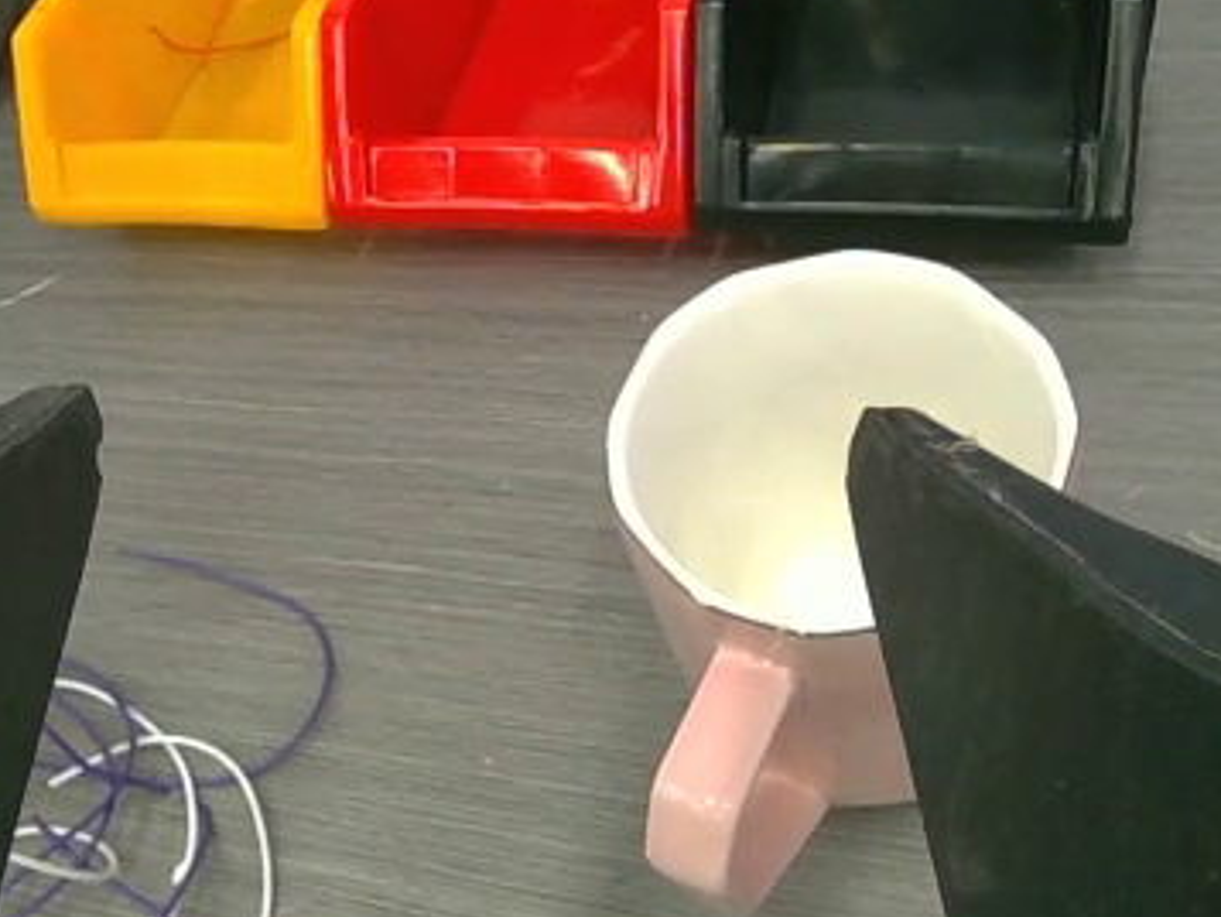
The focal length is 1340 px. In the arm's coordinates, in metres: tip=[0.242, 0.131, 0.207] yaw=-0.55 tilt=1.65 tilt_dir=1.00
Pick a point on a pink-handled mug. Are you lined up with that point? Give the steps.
Pink-handled mug: pixel (740, 405)
Where the gripper would land if lowered straight down: (641, 824)
Offset right in the picture ≈ 0.027 m
Offset up in the picture ≈ 0.084 m
Picture right, in the arm's axes = (cos(yaw), sin(yaw)) = (cos(-0.55), sin(-0.55)) = (0.853, -0.523)
Picture up, in the arm's axes = (-sin(yaw), cos(yaw)) = (0.523, 0.853)
Move = offset right × picture right + offset up × picture up = 0.027 × (0.853, -0.523) + 0.084 × (0.523, 0.853) = (0.067, 0.058) m
Target = tip + move = (0.242, 0.131) + (0.067, 0.058) = (0.309, 0.189) m
Length of the move = √(0.067² + 0.058²) = 0.089 m
Lined up (within 0.02 m)? 0.089 ≥ 0.02, so no
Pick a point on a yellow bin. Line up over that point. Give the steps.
Yellow bin: pixel (169, 97)
Where the gripper would land if lowered straight down: (641, 824)
Offset right in the picture ≈ -0.180 m
Offset up in the picture ≈ 0.341 m
Picture right, in the arm's axes = (cos(yaw), sin(yaw)) = (cos(-0.55), sin(-0.55)) = (0.853, -0.523)
Picture up, in the arm's axes = (-sin(yaw), cos(yaw)) = (0.523, 0.853)
Move = offset right × picture right + offset up × picture up = -0.180 × (0.853, -0.523) + 0.341 × (0.523, 0.853) = (0.025, 0.385) m
Target = tip + move = (0.242, 0.131) + (0.025, 0.385) = (0.267, 0.516) m
Length of the move = √(0.025² + 0.385²) = 0.386 m
Lined up before moving (within 0.02 m)? 0.386 ≥ 0.02, so no
